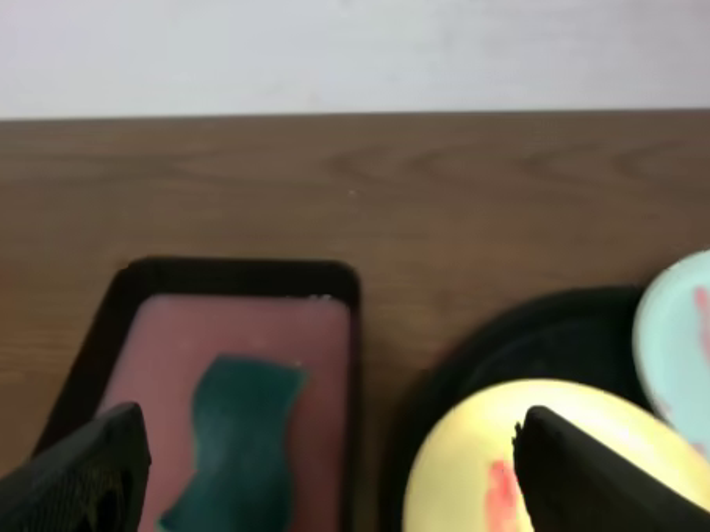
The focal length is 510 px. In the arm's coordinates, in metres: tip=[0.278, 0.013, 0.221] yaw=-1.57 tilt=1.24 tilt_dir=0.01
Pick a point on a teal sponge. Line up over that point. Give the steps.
Teal sponge: pixel (238, 429)
Where the gripper would land: below the image
Error right in the image ~ -0.061 m
Error up in the image ~ 0.096 m
Image right, in the arm's axes = (cos(yaw), sin(yaw)) = (cos(-1.57), sin(-1.57)) = (0.001, -1.000)
Image up, in the arm's axes = (-sin(yaw), cos(yaw)) = (1.000, 0.001)
Move = error right * image right + error up * image up = -0.061 * (0.001, -1.000) + 0.096 * (1.000, 0.001) = (0.096, 0.061) m
New position = tip + move = (0.278, 0.013) + (0.096, 0.061) = (0.374, 0.074) m
Distance to move = sqrt(0.096**2 + 0.061**2) = 0.114 m
Lined up before the move (within 0.02 m)? 0.114 >= 0.02, so no
